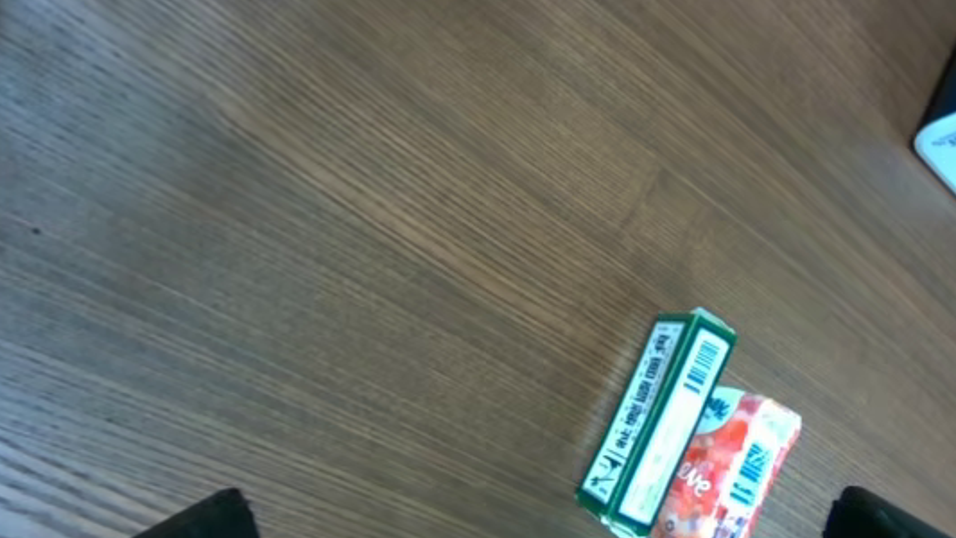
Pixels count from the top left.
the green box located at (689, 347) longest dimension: 9.7 cm.
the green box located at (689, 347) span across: 3.5 cm.
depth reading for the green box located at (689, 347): 24.5 cm.
